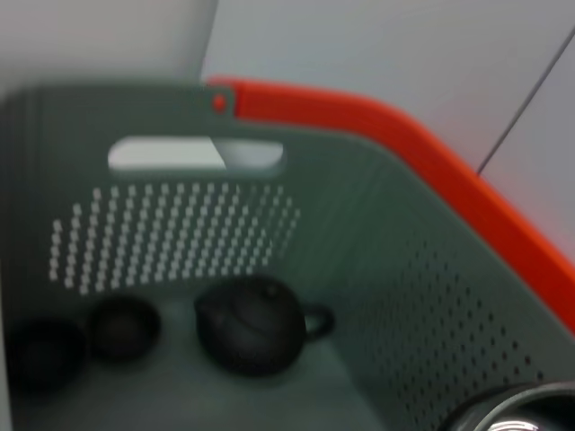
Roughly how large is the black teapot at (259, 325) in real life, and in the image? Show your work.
True span ≈ 7.4 cm
Edges: (199, 338), (304, 317)
Apparent span = sqrt((304 - 199)^2 + (338 - 317)^2) = 107 px
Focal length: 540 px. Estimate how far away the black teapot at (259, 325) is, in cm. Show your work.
Distance = focal length * true span / apparent span = 540 * 7.4 / 107 = 37.3 cm
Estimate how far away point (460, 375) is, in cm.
33.2
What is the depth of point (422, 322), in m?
0.354
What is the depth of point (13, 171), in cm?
26.1
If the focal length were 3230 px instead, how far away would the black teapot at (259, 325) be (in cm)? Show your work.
Distance = focal length * true span / apparent span = 3230 * 7.4 / 107 = 223.4 cm
